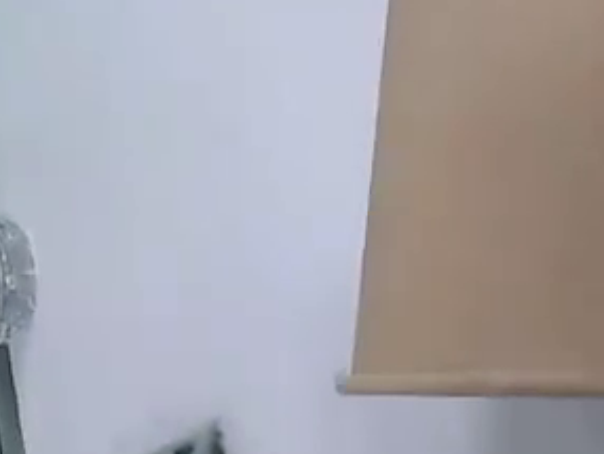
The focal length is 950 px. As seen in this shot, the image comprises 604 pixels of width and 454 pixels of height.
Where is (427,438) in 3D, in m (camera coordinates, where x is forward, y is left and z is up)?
(0.232, -0.031, -0.052)

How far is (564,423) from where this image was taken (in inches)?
7.81

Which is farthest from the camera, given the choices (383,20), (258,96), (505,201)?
(258,96)

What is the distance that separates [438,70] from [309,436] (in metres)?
0.16

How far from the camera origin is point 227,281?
0.31 metres

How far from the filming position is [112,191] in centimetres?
37.9

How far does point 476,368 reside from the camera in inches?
4.77

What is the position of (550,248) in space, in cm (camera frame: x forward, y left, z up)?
(12.2, -3.1, -0.3)

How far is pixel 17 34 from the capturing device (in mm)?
460

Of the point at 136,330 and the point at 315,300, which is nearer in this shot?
the point at 315,300

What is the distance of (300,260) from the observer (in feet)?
0.90

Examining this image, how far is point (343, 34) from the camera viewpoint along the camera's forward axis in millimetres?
257

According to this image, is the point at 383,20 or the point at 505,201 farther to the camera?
the point at 383,20

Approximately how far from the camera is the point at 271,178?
0.29 m

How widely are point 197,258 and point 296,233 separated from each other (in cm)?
6.0

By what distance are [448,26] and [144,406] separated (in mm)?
256

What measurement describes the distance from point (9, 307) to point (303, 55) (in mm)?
233

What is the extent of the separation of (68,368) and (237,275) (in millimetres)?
157

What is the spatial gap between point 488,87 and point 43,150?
1.118 ft

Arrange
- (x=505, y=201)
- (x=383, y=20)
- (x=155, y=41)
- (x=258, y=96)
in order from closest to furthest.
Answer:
1. (x=505, y=201)
2. (x=383, y=20)
3. (x=258, y=96)
4. (x=155, y=41)

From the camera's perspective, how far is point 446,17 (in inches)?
5.53

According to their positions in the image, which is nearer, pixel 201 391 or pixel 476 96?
pixel 476 96

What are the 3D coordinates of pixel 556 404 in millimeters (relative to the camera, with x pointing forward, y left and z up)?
(200, -54, -37)
